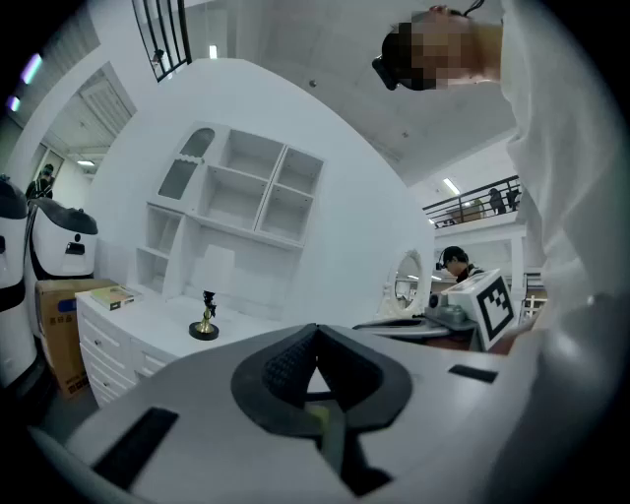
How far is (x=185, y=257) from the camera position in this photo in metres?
0.757

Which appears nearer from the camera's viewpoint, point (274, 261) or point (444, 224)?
point (274, 261)

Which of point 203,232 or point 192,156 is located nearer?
point 192,156

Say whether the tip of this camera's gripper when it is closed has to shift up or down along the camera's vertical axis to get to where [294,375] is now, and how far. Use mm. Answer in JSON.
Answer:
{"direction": "down", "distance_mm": 18}

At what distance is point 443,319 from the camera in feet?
0.437

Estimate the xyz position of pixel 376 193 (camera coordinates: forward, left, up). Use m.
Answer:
(1.403, -0.630, 0.592)

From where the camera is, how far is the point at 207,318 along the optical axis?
0.519m

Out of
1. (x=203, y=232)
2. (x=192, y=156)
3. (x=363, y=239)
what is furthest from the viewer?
(x=363, y=239)

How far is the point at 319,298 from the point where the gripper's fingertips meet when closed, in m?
1.039

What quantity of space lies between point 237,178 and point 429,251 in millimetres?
2231

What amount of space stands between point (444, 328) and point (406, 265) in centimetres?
164.5

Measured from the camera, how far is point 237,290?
0.936 metres

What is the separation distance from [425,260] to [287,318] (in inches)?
68.01

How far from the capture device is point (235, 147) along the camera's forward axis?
3.053 feet

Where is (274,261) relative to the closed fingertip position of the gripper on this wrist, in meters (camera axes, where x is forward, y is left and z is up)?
(0.925, 0.298, -0.020)

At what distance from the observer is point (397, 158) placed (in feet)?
15.298

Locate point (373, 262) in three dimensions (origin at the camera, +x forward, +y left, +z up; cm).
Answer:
(131.4, -54.0, -10.4)

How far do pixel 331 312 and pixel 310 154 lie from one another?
1193mm

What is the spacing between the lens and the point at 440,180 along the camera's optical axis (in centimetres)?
421.5

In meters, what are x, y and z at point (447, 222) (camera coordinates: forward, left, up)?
(3.629, -4.053, 0.863)

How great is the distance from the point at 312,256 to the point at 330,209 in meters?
0.420

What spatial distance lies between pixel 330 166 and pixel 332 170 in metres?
0.043

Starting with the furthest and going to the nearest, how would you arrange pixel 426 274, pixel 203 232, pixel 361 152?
pixel 426 274, pixel 361 152, pixel 203 232

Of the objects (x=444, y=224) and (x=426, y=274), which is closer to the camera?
(x=426, y=274)

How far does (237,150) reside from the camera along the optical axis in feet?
3.154

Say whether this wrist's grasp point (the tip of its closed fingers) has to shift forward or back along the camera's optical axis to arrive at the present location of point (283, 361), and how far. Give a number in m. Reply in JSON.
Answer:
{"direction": "back", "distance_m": 0.047}

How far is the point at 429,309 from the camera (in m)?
0.170
